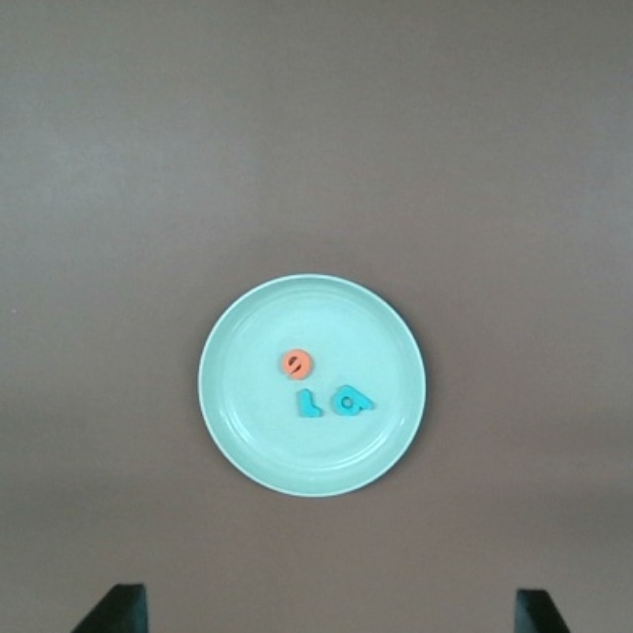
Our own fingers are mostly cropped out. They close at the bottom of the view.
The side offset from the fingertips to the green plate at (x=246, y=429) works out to 10 cm left.
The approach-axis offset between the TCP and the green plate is 41 cm.
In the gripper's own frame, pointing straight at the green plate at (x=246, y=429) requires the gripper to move down.
